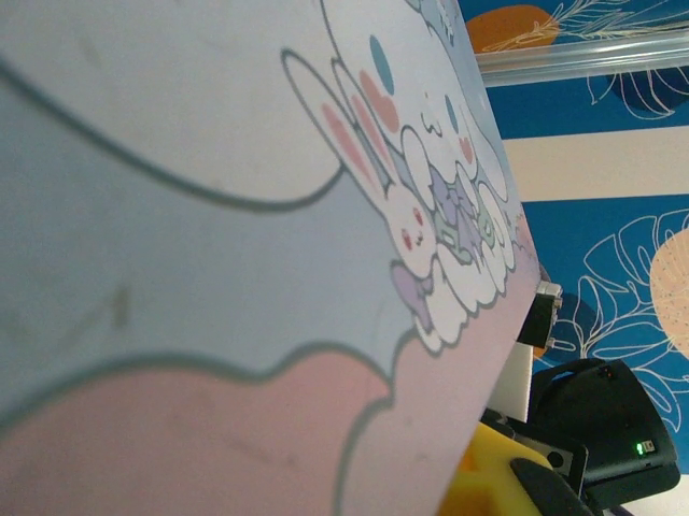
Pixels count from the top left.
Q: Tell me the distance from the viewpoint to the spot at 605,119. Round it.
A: 70 centimetres.
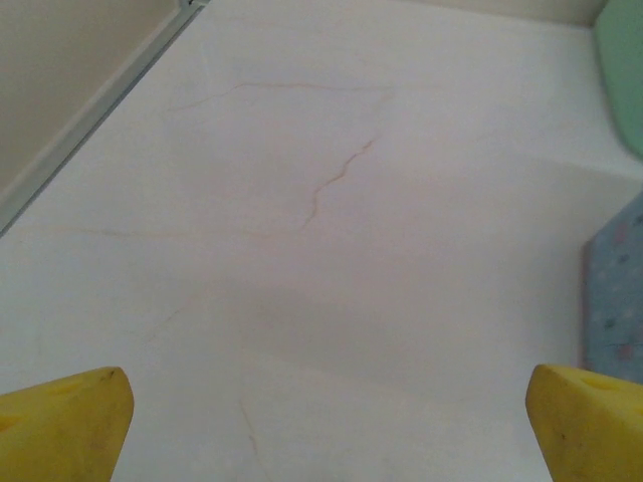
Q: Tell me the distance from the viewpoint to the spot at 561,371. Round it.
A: 8 centimetres.
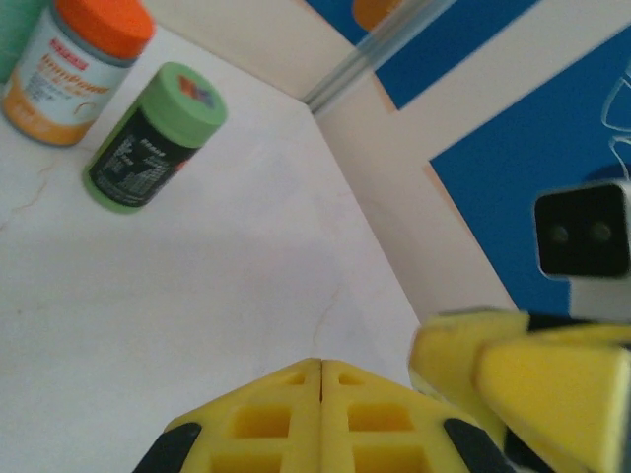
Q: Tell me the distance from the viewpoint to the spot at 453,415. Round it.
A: 7 centimetres.
